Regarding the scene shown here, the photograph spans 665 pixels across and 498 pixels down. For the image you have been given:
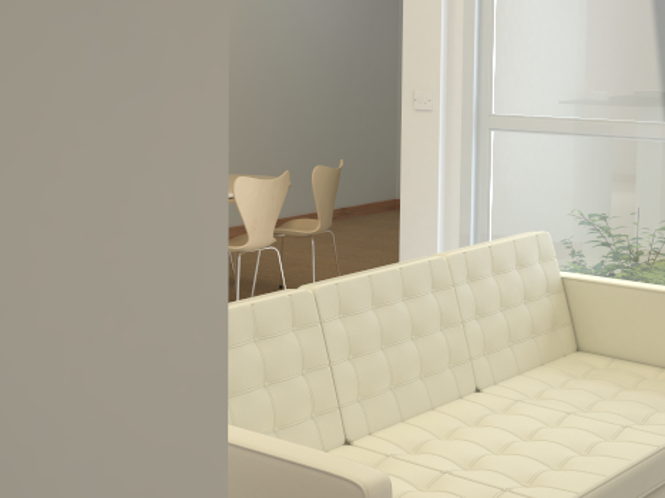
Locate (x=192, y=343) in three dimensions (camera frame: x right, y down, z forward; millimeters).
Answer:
(-28, 19, 250)

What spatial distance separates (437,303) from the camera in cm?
455

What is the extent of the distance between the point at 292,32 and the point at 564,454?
7.39 m

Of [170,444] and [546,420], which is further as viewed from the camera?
[546,420]

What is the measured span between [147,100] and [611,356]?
16.7 feet

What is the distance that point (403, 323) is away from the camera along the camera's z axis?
4.37 m

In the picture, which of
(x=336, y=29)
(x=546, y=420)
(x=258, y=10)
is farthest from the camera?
(x=336, y=29)

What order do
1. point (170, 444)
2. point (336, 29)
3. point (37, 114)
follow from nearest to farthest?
point (37, 114) → point (170, 444) → point (336, 29)

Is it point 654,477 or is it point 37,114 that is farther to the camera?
point 654,477

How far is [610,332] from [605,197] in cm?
173

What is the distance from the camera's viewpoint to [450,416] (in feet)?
14.3

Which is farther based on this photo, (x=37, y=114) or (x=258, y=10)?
(x=258, y=10)

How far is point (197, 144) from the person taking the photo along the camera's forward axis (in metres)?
0.24

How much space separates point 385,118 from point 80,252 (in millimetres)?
12023

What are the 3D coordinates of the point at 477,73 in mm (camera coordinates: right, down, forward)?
(805, -981, 7075)

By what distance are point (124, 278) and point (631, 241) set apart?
666 cm

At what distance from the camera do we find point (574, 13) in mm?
6710

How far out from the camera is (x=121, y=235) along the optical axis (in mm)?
231

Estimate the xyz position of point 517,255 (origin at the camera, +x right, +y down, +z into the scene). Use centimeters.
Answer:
(72, 2, 503)

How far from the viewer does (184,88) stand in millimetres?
239

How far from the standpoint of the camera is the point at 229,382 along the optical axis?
3663 millimetres

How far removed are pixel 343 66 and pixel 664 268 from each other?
547 centimetres

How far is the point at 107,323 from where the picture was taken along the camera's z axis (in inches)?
9.1
